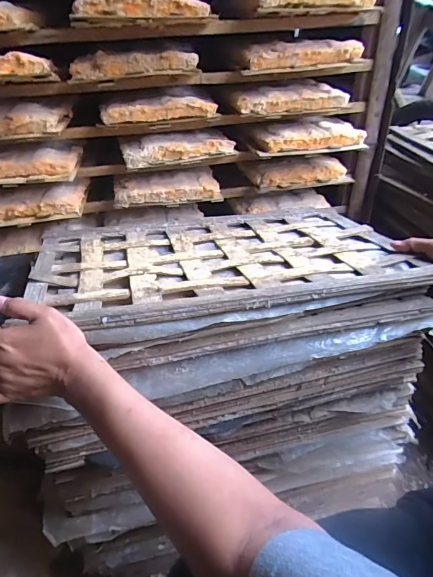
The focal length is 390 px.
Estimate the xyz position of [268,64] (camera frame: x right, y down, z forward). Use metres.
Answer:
(0.096, -0.413, 0.735)

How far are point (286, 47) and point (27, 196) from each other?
0.56 meters

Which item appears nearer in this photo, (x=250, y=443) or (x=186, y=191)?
(x=250, y=443)

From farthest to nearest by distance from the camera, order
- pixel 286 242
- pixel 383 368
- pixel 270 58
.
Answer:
pixel 270 58
pixel 286 242
pixel 383 368

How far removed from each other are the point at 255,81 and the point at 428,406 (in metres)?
0.81

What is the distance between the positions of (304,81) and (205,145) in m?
0.24

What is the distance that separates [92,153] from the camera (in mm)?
926

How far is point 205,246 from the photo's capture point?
2.106 feet

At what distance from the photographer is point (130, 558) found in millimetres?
636

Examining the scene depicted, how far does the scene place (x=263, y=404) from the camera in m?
0.54

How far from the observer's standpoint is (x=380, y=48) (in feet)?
2.59

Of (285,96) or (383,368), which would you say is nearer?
(383,368)

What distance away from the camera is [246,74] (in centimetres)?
74.7

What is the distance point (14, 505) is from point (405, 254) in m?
0.80

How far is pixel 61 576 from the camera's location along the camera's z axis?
70.6 cm

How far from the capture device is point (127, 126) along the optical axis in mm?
729

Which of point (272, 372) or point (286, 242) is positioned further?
point (286, 242)

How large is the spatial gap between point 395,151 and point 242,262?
61.9cm

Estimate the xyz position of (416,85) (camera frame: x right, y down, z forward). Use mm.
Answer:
(1035, -1051, 2092)

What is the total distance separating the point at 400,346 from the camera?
0.57 meters

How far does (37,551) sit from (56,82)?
0.84m

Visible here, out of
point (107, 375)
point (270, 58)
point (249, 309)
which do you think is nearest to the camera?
point (107, 375)

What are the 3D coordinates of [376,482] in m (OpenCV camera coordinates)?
(0.296, 0.360, 0.742)
